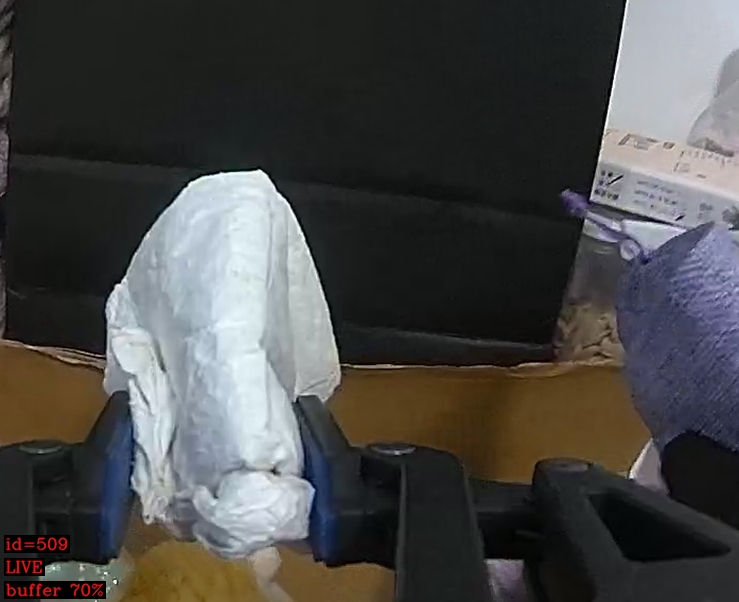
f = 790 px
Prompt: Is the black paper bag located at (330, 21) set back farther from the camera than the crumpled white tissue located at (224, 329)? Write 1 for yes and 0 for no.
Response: 1

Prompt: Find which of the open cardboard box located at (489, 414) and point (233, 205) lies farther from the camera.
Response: the open cardboard box located at (489, 414)

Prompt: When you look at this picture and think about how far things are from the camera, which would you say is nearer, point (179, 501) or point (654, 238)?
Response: point (179, 501)

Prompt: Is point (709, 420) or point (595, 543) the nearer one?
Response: point (595, 543)

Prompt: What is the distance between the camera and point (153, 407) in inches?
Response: around 5.1 inches

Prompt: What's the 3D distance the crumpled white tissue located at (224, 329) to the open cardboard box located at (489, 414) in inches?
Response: around 9.2 inches

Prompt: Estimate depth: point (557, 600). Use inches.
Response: around 3.4 inches

